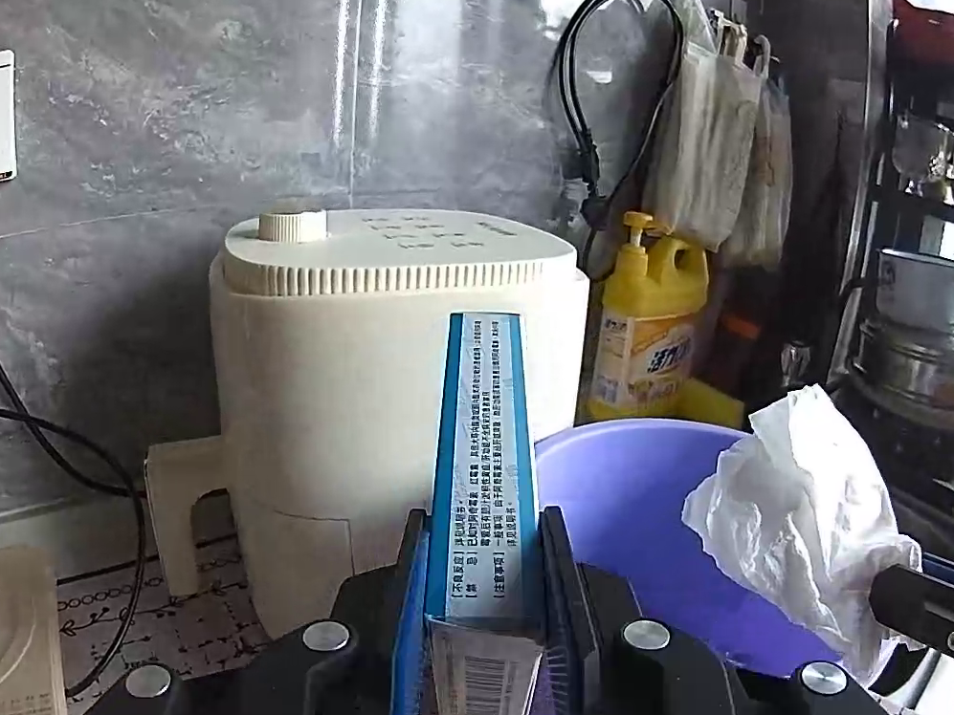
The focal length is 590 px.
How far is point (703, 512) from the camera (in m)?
0.16
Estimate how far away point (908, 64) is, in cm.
49.6
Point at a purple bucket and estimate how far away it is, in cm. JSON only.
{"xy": [622, 480], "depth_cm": 32.3}
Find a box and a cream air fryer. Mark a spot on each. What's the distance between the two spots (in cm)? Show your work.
Box: pixel (483, 604), depth ≈ 10.1 cm
Cream air fryer: pixel (329, 307), depth ≈ 23.5 cm
Offset in the image plane ≈ 9.4 cm
Depth offset = 23.5 - 10.1 = 13.4 cm
Total distance = √(offset in the image plane² + depth offset²) = √(9.4² + 13.4²) = 16.4 cm
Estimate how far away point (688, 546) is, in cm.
33.2
